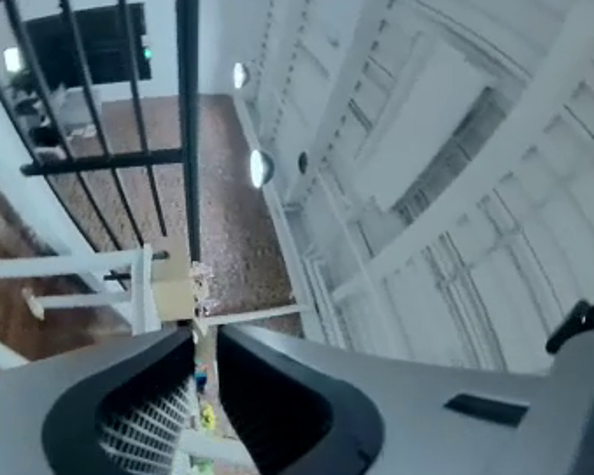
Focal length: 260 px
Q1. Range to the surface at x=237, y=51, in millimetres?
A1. The depth of the surface at x=237, y=51 is 5106 millimetres.

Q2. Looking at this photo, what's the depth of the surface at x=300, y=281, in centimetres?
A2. The surface at x=300, y=281 is at a depth of 435.5 centimetres.

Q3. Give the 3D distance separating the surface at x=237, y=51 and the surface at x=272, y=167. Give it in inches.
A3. The 3D distance between the surface at x=237, y=51 and the surface at x=272, y=167 comes to 149.3 inches.

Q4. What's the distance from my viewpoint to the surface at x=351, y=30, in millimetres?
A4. The distance from the camera to the surface at x=351, y=30 is 2320 millimetres.

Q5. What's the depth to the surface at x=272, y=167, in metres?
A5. Seen from the camera, the surface at x=272, y=167 lies at a depth of 3.517 metres.

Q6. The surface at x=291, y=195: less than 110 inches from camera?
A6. No

